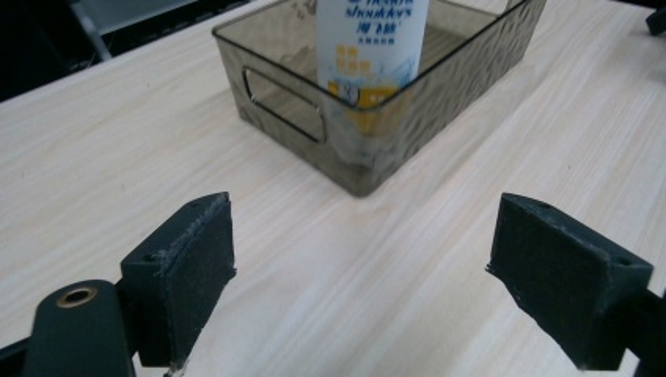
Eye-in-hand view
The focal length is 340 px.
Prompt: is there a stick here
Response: no

Prompt: Find the distance between point (417,18) and the camera. Tell me briefly.
Response: 17.9cm.

Prompt: Between point (473,228) and point (396,58), which is further from where the shot was taken? Tell me briefly.
Response: Point (473,228) is deeper.

Prompt: Is there a bottle in view?
Response: yes

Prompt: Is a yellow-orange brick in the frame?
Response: no

